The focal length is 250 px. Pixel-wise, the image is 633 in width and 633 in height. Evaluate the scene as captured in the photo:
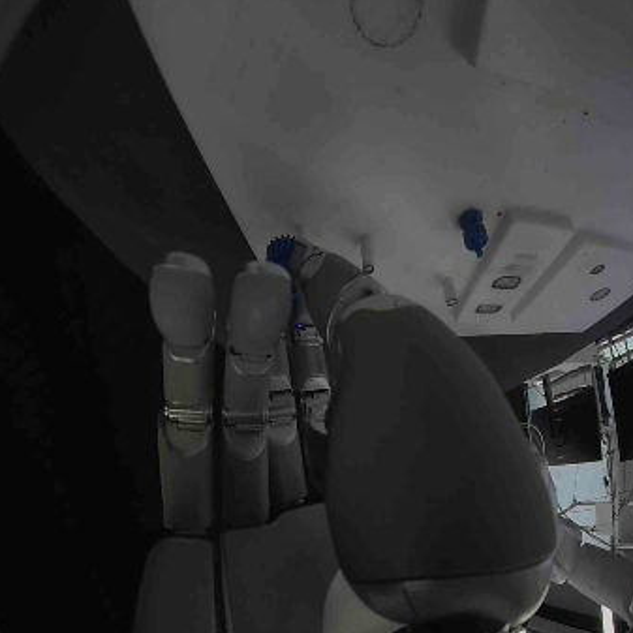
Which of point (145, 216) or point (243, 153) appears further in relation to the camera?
point (145, 216)

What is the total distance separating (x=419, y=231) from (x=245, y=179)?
102 millimetres

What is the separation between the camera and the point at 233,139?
10.3 centimetres

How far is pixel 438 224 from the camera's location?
13.6 centimetres

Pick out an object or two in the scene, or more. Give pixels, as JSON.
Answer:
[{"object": "board", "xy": [468, 72]}]

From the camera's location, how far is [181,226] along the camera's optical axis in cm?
15.1

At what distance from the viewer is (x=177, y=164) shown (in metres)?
0.115

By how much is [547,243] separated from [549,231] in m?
0.013

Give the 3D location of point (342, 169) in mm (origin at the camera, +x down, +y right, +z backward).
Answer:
(-57, 11, -114)

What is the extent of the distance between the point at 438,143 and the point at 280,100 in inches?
2.71

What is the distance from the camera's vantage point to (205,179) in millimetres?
123

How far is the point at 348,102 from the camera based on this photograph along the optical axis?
0.289 feet

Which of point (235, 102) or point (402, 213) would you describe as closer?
point (235, 102)

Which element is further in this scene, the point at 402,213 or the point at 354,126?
the point at 402,213

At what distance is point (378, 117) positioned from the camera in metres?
0.092

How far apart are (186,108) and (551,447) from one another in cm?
184.9

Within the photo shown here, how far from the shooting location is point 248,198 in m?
0.130

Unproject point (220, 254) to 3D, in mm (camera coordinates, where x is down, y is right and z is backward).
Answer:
(-36, -69, -175)
